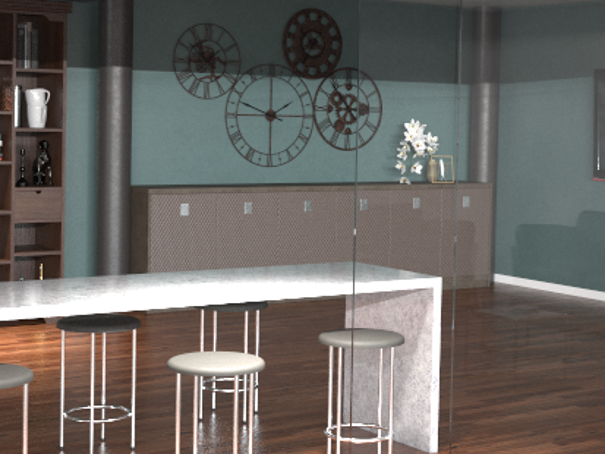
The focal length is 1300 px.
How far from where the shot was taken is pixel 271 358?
7.14 meters

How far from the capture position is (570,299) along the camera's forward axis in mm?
3191

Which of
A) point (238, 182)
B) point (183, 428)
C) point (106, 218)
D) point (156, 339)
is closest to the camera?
point (183, 428)

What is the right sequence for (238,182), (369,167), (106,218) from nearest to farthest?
(369,167) < (106,218) < (238,182)

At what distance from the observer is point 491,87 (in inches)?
118

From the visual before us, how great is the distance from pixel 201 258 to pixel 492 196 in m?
5.91

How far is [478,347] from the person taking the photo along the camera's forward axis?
3.04 meters

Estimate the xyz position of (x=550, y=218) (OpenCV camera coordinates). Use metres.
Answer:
(0.60, -0.02, 3.13)

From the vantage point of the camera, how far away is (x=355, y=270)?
2.84 meters

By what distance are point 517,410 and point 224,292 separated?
1.71 metres

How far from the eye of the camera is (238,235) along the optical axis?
29.4 feet

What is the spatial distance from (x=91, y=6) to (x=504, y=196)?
20.0 ft

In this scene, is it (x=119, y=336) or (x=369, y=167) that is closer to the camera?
(x=369, y=167)

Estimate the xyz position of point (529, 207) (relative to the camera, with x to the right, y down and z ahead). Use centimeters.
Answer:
(55, -5, 309)

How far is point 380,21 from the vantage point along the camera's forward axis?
9.26ft

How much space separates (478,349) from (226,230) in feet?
19.5

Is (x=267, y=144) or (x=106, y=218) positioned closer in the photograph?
(x=106, y=218)

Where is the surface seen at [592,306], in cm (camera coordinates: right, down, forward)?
(73, 20, 323)

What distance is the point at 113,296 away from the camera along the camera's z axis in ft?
14.7

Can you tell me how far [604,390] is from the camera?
3.28 meters

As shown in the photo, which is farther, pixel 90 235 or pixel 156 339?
pixel 90 235

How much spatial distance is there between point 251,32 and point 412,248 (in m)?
6.61

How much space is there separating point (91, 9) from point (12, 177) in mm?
1389
